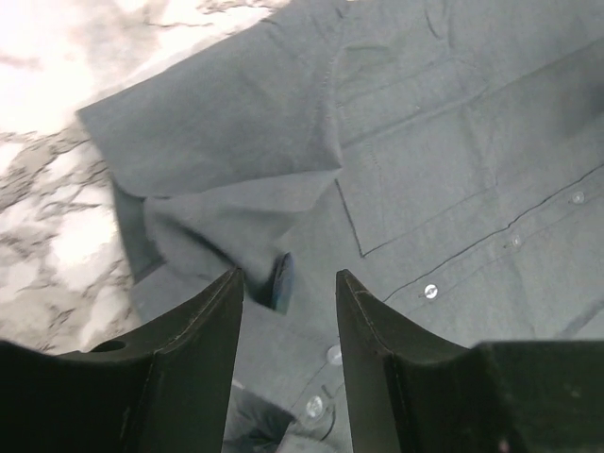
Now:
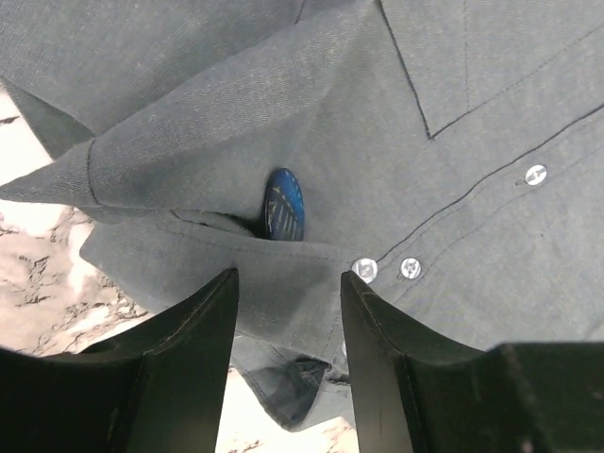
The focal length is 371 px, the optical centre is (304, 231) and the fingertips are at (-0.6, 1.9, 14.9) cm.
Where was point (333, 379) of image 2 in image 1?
[295, 432]
